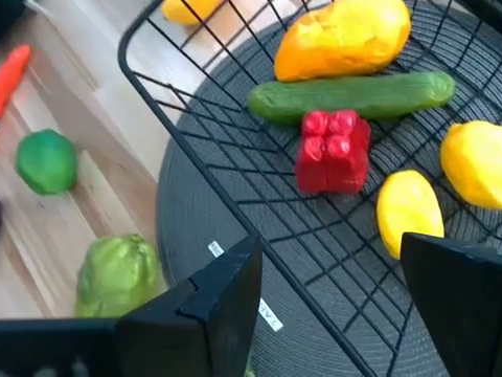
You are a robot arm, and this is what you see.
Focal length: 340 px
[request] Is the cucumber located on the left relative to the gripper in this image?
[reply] No.
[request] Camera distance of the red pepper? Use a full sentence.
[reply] The red pepper appears at a camera distance of 23.3 centimeters.
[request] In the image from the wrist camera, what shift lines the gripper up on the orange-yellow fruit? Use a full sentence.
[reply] For a straight-on approach to the orange-yellow fruit, shift the end effector 2.1 centimeters to the right and 7.3 centimeters up.
